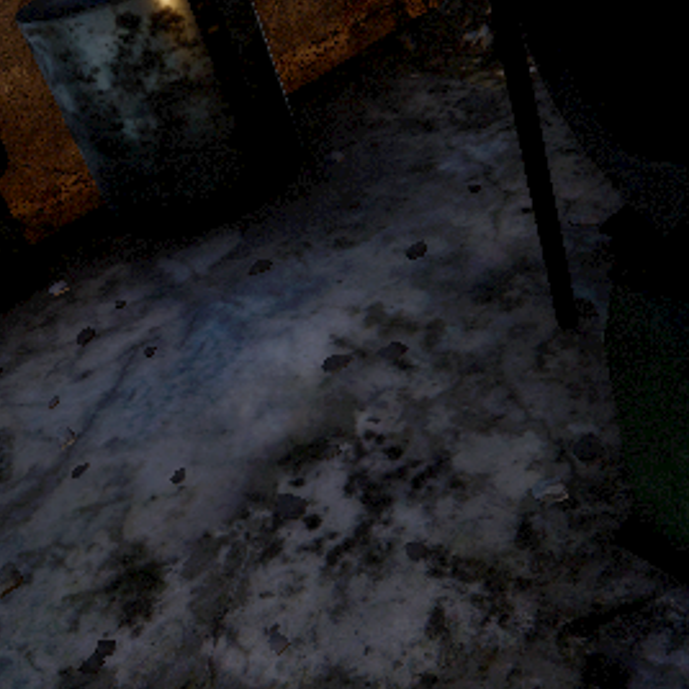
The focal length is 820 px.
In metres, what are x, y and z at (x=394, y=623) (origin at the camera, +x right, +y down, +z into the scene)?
(0.21, 1.16, 3.84)

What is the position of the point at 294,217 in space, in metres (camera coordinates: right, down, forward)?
(-0.44, -1.13, 6.94)

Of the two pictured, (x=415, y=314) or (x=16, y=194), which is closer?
(x=415, y=314)

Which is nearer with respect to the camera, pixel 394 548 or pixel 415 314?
pixel 394 548

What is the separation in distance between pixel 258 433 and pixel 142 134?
3.00 metres

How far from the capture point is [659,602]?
3.58m

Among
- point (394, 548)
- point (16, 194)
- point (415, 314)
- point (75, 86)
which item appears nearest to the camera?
point (394, 548)

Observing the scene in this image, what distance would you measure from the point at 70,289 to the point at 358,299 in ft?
9.27

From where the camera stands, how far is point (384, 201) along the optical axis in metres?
6.70

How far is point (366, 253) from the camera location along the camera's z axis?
20.3 ft

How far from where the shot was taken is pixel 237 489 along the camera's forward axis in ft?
15.4

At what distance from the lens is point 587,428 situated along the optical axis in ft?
14.2

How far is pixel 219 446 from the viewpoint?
197 inches

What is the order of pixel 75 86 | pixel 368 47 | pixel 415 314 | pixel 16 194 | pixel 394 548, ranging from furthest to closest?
1. pixel 368 47
2. pixel 16 194
3. pixel 75 86
4. pixel 415 314
5. pixel 394 548

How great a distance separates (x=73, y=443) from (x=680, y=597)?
362 cm

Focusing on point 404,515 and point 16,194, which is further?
point 16,194

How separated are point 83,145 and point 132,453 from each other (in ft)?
10.4

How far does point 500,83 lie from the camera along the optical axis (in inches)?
308

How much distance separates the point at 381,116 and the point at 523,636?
5.63 metres

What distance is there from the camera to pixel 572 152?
6.45 metres

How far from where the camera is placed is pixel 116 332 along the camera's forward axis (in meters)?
6.31

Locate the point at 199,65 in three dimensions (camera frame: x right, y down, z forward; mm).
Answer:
(-1195, -2310, 6408)

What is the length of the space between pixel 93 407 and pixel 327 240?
7.11 feet
